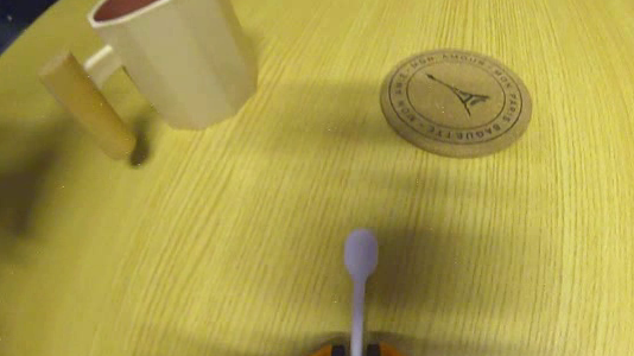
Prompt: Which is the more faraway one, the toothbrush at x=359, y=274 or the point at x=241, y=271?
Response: the point at x=241, y=271

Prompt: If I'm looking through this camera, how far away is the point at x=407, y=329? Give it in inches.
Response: approx. 5.8 inches

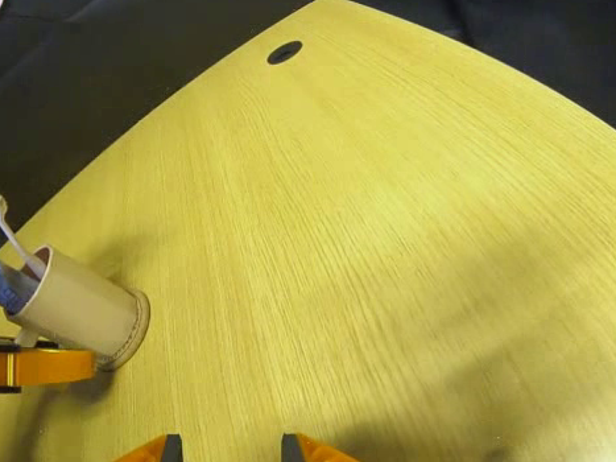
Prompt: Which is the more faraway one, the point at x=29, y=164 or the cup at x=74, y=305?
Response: the point at x=29, y=164

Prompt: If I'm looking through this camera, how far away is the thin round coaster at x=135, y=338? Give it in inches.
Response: approx. 12.4 inches

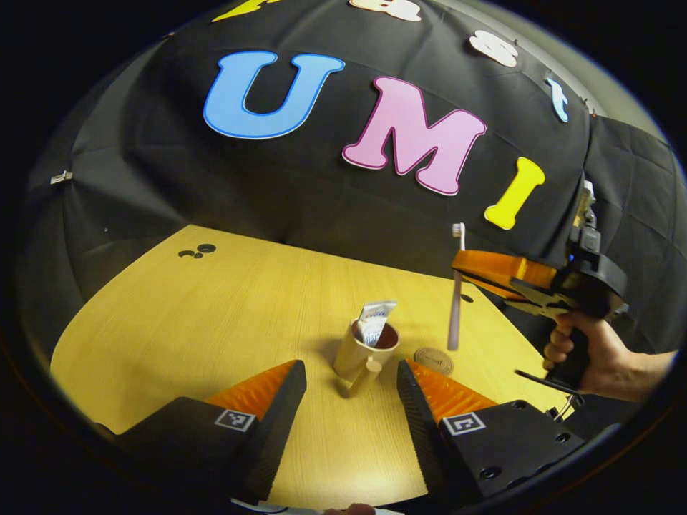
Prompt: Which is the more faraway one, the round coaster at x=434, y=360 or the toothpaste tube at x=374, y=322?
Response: the round coaster

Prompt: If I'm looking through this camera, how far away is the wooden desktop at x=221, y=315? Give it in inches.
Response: approx. 14.4 inches

